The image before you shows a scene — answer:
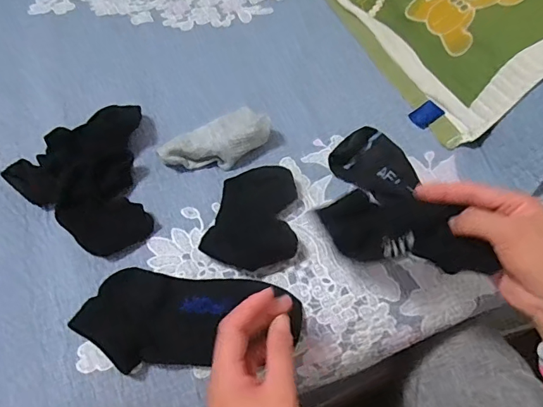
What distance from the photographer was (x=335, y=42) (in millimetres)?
640

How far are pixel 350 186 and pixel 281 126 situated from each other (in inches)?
4.61

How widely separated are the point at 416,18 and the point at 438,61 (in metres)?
0.067

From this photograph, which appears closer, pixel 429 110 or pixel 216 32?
pixel 429 110

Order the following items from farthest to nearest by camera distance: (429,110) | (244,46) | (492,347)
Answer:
(244,46), (429,110), (492,347)

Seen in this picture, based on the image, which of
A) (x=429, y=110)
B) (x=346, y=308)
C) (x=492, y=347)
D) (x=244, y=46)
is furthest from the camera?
(x=244, y=46)

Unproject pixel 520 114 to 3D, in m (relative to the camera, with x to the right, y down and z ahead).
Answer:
(0.261, -0.094, 0.486)

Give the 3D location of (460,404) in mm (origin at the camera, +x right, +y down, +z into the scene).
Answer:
(187, 198, 458)

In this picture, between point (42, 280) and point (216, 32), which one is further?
point (216, 32)

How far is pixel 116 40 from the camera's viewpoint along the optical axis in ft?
2.100

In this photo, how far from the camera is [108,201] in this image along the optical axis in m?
0.477

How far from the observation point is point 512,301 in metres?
0.358

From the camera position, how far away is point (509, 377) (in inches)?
18.43

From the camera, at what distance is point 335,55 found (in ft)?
2.047

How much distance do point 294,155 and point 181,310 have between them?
22.0cm

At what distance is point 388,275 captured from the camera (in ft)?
1.505

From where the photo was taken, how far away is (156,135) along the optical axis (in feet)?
1.814

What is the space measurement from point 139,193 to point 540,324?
38.5 cm

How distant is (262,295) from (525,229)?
19.9cm

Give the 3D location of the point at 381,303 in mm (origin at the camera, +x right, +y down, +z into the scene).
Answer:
(106, 96, 448)

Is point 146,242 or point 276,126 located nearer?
point 146,242

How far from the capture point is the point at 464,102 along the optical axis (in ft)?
1.757

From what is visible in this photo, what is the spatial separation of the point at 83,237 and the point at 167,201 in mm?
90
